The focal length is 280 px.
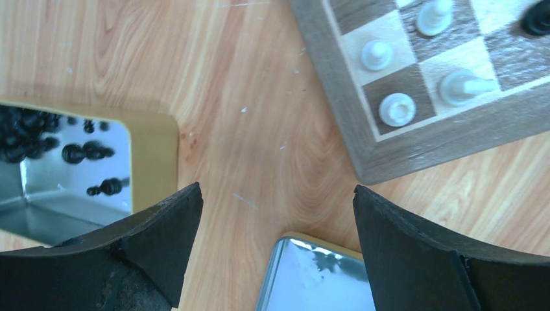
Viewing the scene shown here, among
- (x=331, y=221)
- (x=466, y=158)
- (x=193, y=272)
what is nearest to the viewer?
(x=466, y=158)

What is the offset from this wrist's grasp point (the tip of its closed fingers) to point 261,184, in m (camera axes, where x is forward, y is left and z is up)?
(0.066, 0.013, -0.003)

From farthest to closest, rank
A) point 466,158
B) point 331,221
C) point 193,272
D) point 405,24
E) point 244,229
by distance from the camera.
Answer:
point 193,272, point 244,229, point 331,221, point 466,158, point 405,24

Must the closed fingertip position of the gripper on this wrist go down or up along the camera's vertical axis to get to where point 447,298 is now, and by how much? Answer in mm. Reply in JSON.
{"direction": "down", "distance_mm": 17}

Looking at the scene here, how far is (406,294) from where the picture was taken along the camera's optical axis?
0.290ft

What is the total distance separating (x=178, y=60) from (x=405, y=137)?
0.567 ft

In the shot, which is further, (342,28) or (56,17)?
(56,17)

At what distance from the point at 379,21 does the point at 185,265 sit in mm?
155

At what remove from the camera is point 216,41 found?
8.07 inches

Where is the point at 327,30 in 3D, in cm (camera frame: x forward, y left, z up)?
(15.7, -2.7, 7.2)

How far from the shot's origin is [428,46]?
144mm

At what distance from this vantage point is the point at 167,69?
0.22 metres

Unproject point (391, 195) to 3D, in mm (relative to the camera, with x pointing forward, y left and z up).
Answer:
(189, -75, -26)

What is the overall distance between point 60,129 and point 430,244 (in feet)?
1.06

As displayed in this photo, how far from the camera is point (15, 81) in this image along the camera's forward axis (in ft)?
0.90

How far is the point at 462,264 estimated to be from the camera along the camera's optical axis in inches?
2.46

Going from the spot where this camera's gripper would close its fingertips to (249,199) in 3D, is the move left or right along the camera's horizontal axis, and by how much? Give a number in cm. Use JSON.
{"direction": "left", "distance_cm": 2.3}

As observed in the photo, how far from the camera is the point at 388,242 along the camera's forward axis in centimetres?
10.3

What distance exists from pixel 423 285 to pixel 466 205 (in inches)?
4.89

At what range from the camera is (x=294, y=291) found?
0.22 meters

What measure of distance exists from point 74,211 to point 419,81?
323 millimetres

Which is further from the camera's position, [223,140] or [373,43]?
[223,140]

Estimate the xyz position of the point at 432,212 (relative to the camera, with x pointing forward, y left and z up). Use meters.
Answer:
(0.183, -0.100, -0.035)

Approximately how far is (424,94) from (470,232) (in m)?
0.10

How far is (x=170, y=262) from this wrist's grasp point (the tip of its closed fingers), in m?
0.06

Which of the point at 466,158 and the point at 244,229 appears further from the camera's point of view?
the point at 244,229

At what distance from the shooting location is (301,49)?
0.19 meters
